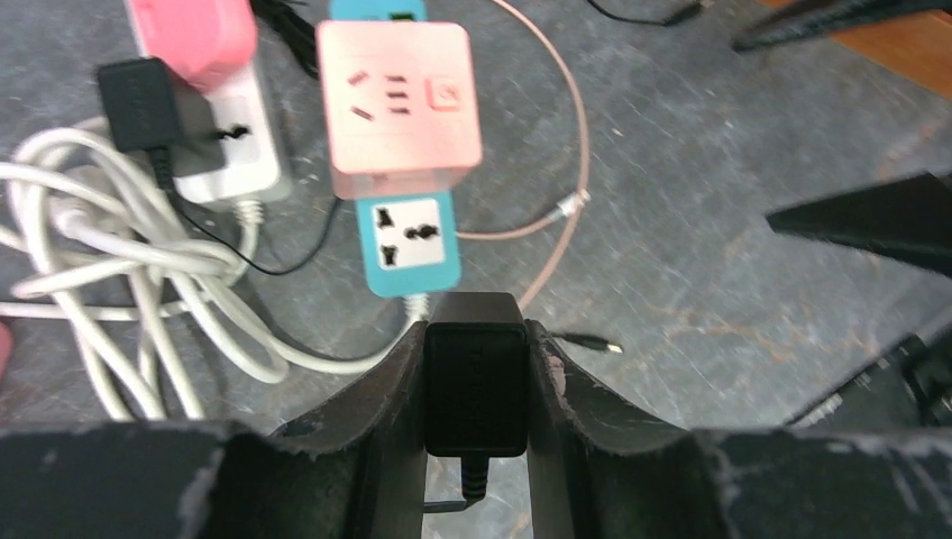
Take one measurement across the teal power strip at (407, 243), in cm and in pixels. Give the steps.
Physical size ≈ 4.9 cm
Edges: (362, 250), (456, 236)
Size in pixels = sqrt((456 - 362)^2 + (250 - 236)^2) = 95 px
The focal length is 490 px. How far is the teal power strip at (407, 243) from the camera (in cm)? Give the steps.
Distance from the camera = focal length * physical size / size in pixels = 490 * 4.9 / 95 = 25.3 cm
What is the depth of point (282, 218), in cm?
27.1
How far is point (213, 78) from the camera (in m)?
0.219
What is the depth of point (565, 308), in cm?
29.8
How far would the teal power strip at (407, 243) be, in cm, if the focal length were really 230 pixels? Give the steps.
Distance from the camera = focal length * physical size / size in pixels = 230 * 4.9 / 95 = 11.9 cm
